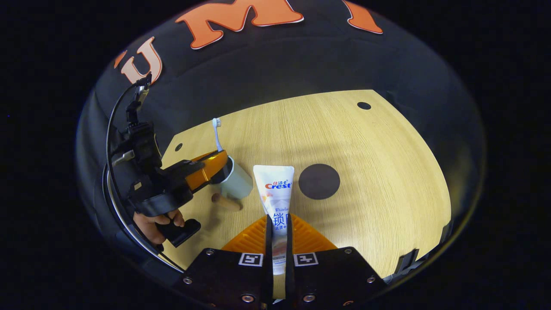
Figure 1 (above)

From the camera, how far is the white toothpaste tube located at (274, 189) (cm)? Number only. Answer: 14
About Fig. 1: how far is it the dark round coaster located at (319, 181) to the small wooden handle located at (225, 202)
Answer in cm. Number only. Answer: 20
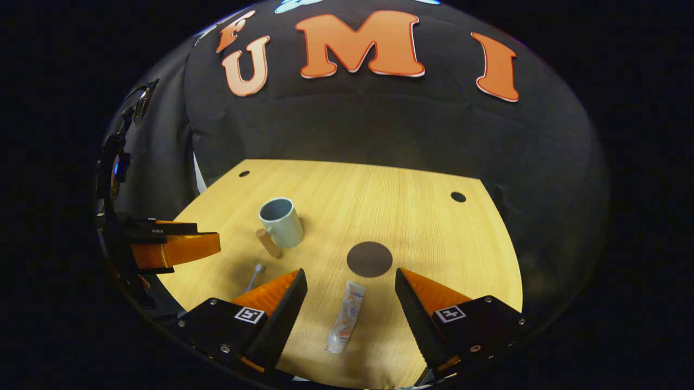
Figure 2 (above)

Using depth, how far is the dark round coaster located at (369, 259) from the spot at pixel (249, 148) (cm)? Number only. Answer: 65
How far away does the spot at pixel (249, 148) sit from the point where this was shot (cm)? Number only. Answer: 61
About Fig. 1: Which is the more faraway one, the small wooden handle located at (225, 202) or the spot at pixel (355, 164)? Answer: spot at pixel (355, 164)
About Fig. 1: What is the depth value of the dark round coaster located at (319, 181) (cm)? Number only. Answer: 29
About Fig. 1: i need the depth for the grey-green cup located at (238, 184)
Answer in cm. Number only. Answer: 28
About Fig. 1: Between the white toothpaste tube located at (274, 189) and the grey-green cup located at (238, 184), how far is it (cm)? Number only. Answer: 16
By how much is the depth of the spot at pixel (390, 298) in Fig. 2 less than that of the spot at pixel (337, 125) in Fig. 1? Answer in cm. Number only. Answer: 16
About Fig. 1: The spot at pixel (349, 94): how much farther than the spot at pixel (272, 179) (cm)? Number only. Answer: 31
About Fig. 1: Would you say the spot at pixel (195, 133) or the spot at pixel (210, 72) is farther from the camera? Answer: spot at pixel (195, 133)
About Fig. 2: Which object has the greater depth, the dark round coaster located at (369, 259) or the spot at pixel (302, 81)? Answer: spot at pixel (302, 81)
